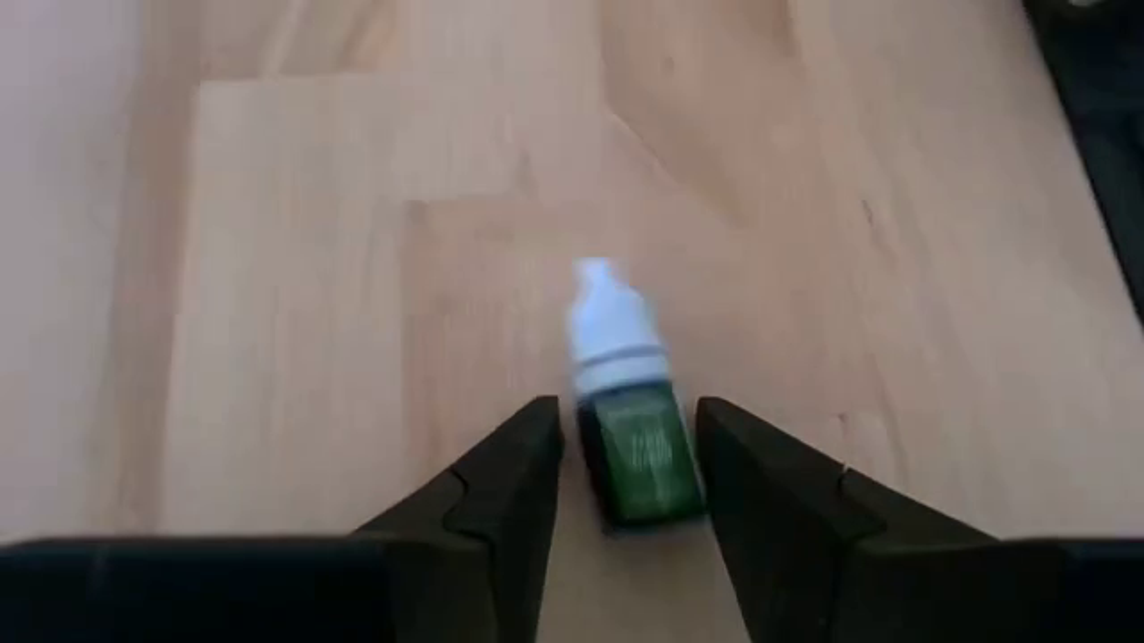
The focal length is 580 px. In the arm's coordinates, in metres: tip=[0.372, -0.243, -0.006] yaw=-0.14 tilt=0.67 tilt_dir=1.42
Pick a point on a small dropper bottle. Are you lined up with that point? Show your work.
Small dropper bottle: pixel (630, 420)
Spot straight below the gripper: (630, 427)
Error right in the picture ≈ -0.001 m
Error up in the picture ≈ -0.001 m
Picture right, in the arm's axes = (cos(yaw), sin(yaw)) = (cos(-0.14), sin(-0.14)) = (0.990, -0.140)
Picture up, in the arm's axes = (-sin(yaw), cos(yaw)) = (0.140, 0.990)
Move = error right * picture right + error up * picture up = -0.001 * (0.990, -0.140) + (-0.001) * (0.140, 0.990) = (-0.001, -0.001) m
Goal = tip + move = (0.372, -0.243) + (-0.001, -0.001) = (0.371, -0.244) m
Distance to move = sqrt((-0.001)^2 + (-0.001)^2) = 0.001 m
Lined up (within 0.02 m)? 0.001 < 0.02, so yes
